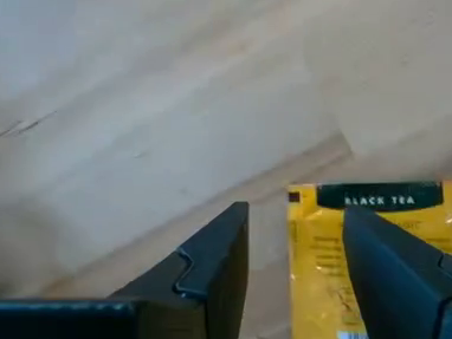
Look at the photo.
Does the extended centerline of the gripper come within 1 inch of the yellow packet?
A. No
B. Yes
A.
